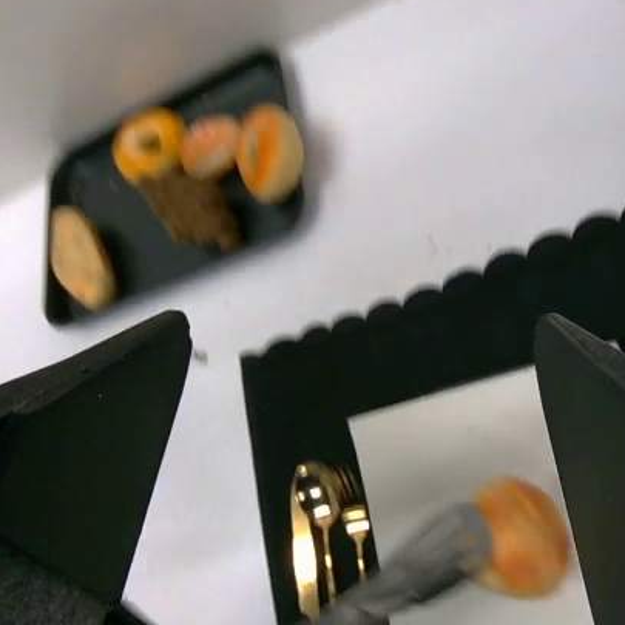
For the fingers to line up with the bread near 528,564, the hand should shift 8.7 cm right.
